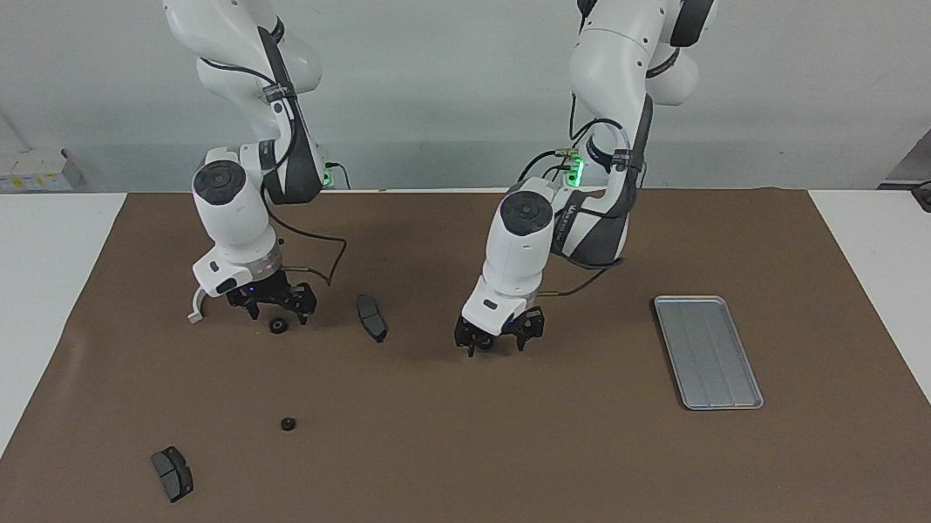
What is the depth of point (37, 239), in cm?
113.7
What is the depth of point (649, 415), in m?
0.93
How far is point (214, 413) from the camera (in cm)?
91.8
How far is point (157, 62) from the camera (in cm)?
161.2
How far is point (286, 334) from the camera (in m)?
1.01
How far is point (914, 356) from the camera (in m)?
1.02
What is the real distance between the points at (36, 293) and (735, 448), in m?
1.33
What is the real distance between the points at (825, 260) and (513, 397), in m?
0.76
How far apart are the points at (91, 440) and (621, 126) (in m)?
0.97
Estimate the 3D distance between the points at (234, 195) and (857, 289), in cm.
119.6
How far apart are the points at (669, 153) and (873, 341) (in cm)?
114.5
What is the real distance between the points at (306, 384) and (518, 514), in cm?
42.3
